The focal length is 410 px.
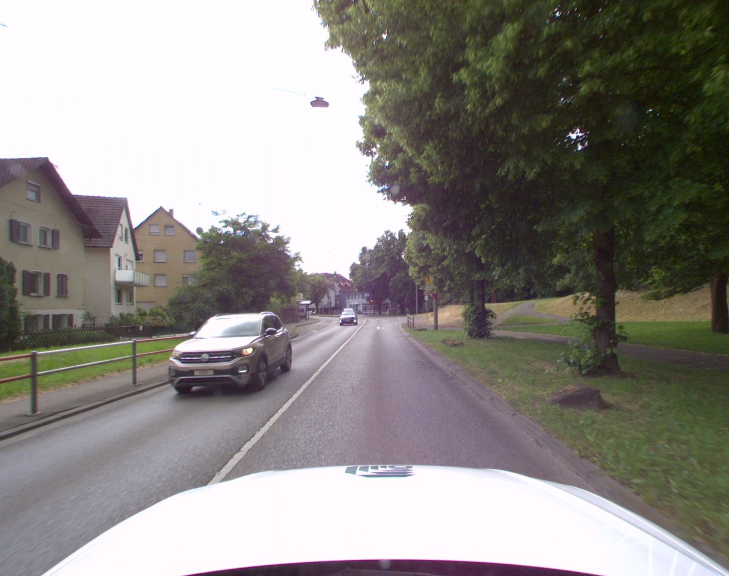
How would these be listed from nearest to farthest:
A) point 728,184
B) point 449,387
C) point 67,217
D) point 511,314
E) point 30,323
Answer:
point 449,387
point 728,184
point 30,323
point 67,217
point 511,314

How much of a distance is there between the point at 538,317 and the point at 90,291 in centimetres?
3494

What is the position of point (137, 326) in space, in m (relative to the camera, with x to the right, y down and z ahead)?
(-17.08, 2.89, 31.60)

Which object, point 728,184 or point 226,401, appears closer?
point 226,401

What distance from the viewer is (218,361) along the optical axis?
8198mm

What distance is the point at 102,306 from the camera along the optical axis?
31.2m

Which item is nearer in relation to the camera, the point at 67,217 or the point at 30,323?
the point at 30,323

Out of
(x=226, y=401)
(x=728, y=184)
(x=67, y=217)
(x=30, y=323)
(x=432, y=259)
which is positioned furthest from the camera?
(x=67, y=217)

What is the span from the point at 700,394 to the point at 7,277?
25.4 meters

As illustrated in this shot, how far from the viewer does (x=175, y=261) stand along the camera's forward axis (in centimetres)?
4459

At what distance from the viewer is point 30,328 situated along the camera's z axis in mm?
22453

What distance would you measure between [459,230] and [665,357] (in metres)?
6.78

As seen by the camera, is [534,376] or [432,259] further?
[432,259]

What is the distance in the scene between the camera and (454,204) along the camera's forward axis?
9244 millimetres

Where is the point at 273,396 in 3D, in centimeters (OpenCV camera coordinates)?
(-161, 192, 733)

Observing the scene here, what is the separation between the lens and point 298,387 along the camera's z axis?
8199 mm

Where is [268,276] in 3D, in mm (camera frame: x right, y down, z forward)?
(-5629, -664, 24649)

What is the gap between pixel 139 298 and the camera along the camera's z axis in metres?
43.9

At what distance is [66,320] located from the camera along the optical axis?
2571 cm

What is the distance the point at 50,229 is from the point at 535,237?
2689 cm

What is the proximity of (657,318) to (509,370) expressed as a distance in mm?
27769

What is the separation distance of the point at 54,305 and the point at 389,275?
58231mm

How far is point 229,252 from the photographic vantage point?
2473cm
